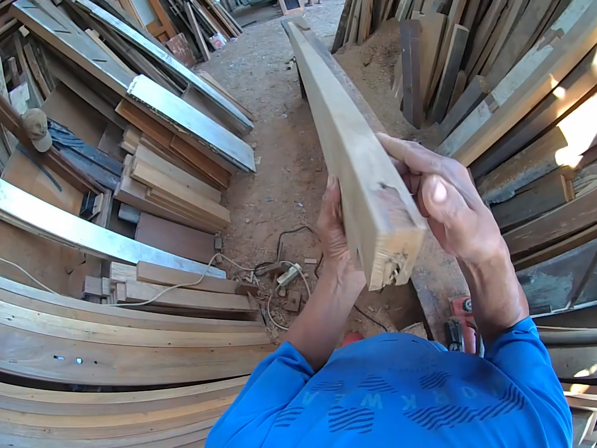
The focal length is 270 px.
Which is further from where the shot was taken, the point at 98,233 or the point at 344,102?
the point at 98,233

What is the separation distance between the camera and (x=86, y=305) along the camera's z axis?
752mm

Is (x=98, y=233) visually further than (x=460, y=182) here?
Yes

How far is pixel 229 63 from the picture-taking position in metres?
3.257

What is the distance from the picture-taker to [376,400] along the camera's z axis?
0.813ft

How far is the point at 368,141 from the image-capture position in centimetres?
24.4

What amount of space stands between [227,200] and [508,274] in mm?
1968

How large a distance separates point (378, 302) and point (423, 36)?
1.622 metres

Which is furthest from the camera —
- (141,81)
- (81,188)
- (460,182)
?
(141,81)

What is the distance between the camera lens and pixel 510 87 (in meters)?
0.721

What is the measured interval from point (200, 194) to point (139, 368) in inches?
51.80

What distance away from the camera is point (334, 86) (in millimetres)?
360

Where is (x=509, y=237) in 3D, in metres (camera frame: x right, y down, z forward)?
(0.908, 0.055, 0.888)

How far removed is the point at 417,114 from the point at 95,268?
6.869 feet

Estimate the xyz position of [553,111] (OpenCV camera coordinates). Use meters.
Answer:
(0.900, -0.419, 0.553)

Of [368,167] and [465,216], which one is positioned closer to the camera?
[465,216]

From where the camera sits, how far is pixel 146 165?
144.3 centimetres

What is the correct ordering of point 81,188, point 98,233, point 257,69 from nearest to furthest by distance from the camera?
point 98,233
point 81,188
point 257,69

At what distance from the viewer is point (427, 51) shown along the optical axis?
47.87 inches

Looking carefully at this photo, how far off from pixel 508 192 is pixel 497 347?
2.870 ft

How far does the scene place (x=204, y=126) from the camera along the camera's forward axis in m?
1.740

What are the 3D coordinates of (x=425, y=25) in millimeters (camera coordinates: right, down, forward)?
(720, -1190, 1124)

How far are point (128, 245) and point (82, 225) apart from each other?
33.3 cm
